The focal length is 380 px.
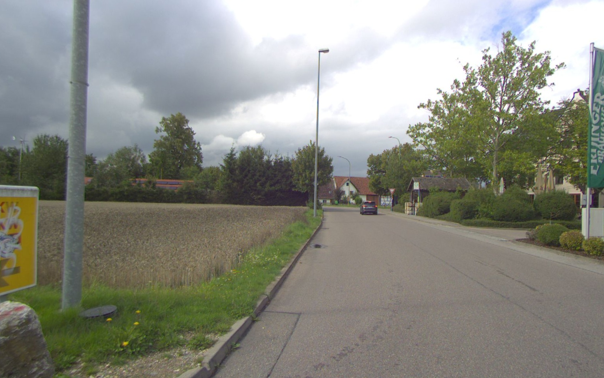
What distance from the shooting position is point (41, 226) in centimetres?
989

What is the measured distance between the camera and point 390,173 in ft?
171

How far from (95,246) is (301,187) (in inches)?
1911

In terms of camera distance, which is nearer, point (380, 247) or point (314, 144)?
point (380, 247)

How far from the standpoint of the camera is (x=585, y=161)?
42.4 ft

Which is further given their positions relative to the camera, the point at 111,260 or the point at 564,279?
the point at 564,279

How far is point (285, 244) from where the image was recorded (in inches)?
445

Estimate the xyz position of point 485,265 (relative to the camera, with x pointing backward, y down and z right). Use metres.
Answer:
(-9.03, 1.74, 4.32)

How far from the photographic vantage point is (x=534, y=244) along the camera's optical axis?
43.9 ft

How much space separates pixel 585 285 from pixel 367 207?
36552 mm

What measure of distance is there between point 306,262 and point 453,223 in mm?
18929

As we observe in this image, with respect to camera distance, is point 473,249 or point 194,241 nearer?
point 194,241

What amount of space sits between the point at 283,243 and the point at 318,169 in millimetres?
41604

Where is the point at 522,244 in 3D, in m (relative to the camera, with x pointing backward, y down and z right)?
(-13.60, 1.90, 7.82)

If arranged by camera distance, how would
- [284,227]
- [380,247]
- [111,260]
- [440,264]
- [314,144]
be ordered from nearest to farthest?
[111,260] → [440,264] → [380,247] → [284,227] → [314,144]

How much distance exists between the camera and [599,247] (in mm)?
11294

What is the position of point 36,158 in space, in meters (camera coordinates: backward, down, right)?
(-55.60, -4.23, -38.57)

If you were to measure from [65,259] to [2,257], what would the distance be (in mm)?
834

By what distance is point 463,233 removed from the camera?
17778 millimetres

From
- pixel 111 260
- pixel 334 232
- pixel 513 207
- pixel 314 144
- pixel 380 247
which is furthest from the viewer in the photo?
pixel 314 144

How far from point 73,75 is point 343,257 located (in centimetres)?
747

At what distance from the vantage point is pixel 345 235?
1592 cm

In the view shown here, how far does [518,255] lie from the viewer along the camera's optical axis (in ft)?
36.4
